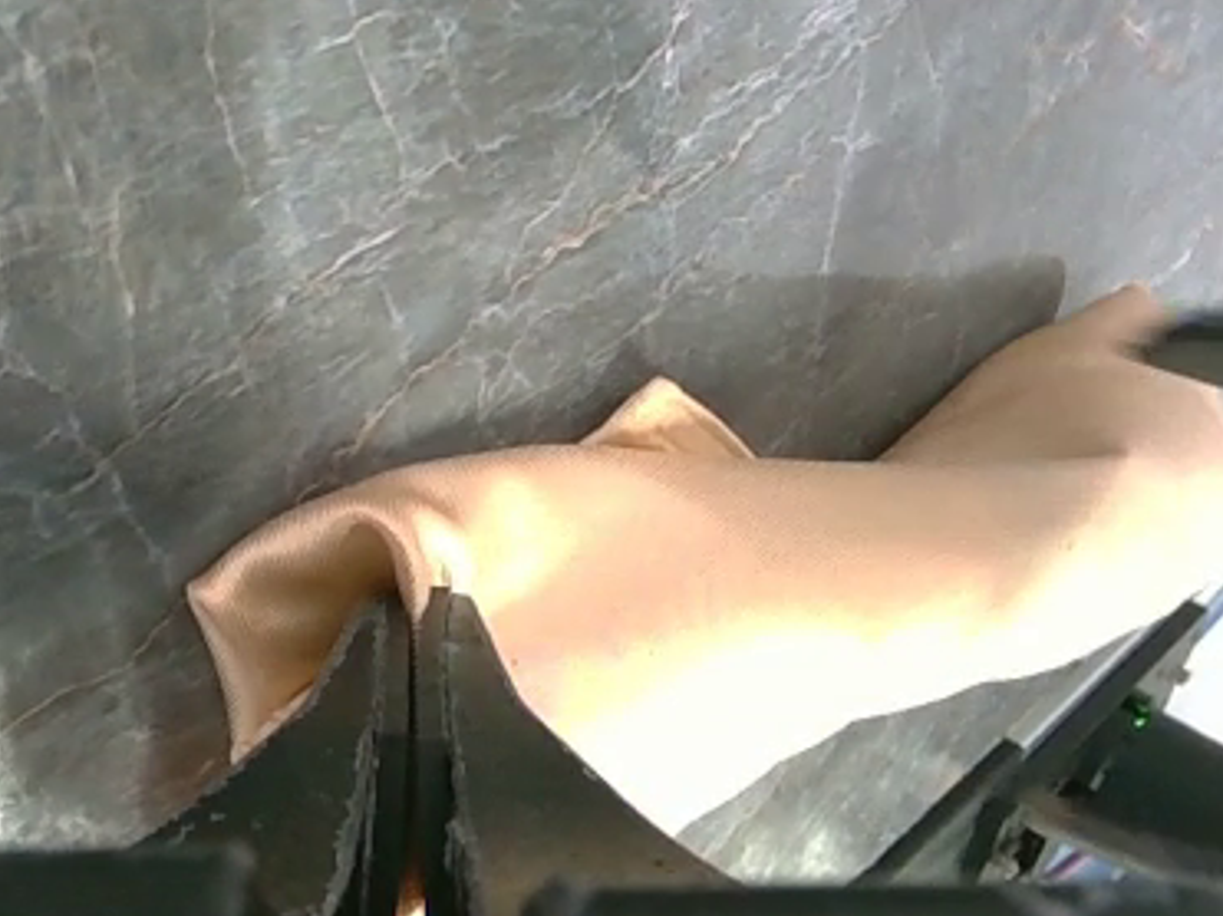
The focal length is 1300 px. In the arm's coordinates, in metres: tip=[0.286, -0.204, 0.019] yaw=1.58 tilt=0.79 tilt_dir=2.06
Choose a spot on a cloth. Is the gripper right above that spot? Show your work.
Cloth: pixel (700, 604)
Going straight down, the gripper lands at: (341, 571)
Gap right in the picture ~ 0.041 m
Gap up in the picture ~ -0.011 m
Picture right, in the arm's axes = (cos(yaw), sin(yaw)) = (cos(1.58), sin(1.58)) = (-0.009, 1.000)
Picture up, in the arm's axes = (-sin(yaw), cos(yaw)) = (-1.000, -0.009)
Move = gap right * picture right + gap up * picture up = 0.041 * (-0.009, 1.000) + (-0.011) * (-1.000, -0.009) = (0.011, 0.041) m
Target = tip + move = (0.286, -0.204) + (0.011, 0.041) = (0.297, -0.163) m
Length of the move = sqrt(0.011**2 + 0.041**2) = 0.042 m
Lined up (within 0.02 m)? 0.042 >= 0.02, so no
